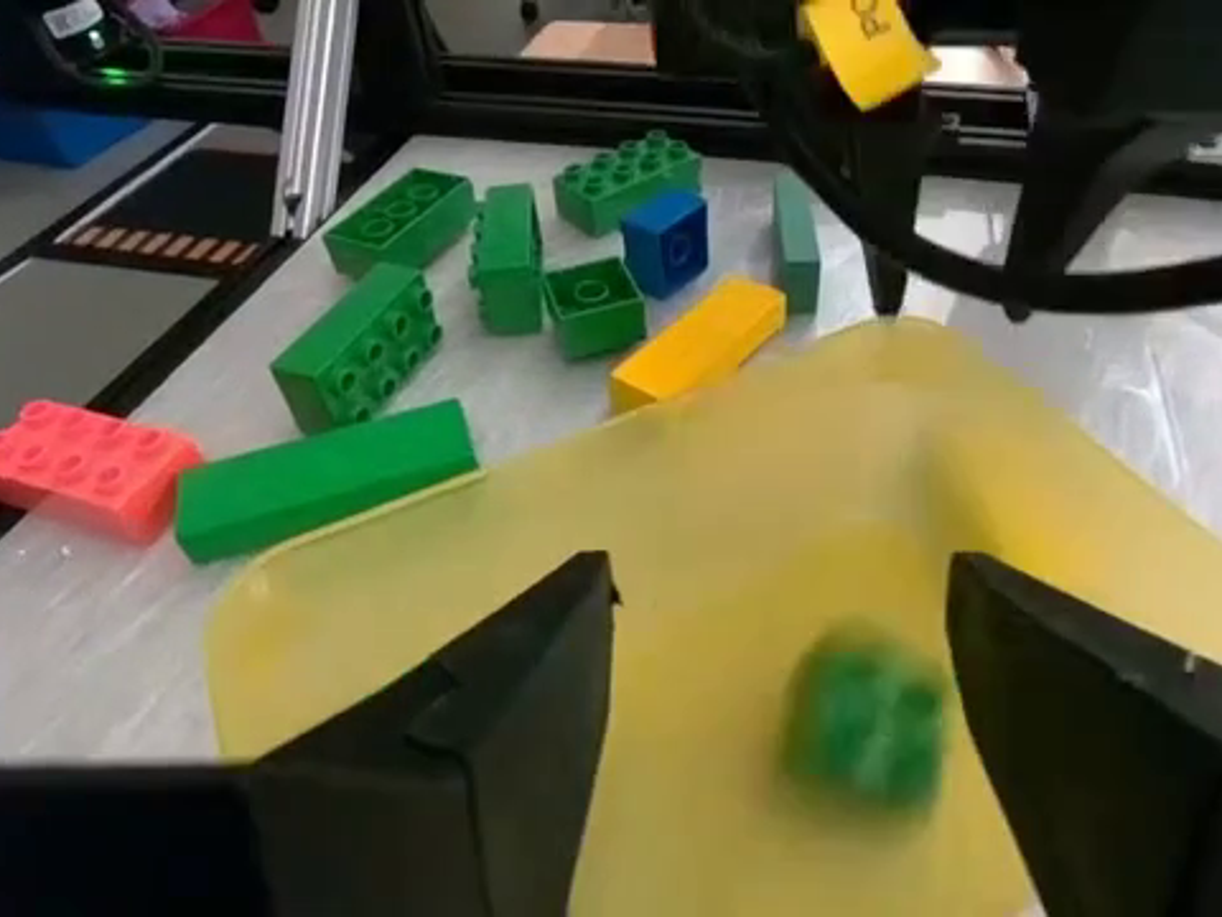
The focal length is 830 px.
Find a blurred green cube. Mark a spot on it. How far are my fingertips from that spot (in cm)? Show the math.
Where the fingertips would meet: at (780, 601), depth: about 10.9 cm
Blurred green cube: at (874, 722), depth: about 18.4 cm
Ahead = object depth - fingertip depth = 18.4 - 10.9 = 7.5 cm
Right of the fingertips: about 2.8 cm
Down from the fingertips: about 4.0 cm
Total distance = sqrt(ahead^2 + right^2 + down^2) = sqrt(7.5^2 + 2.8^2 + 4.0^2) = 8.9 cm
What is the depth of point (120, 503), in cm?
24.6
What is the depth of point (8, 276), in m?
1.665
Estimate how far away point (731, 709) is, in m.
0.211
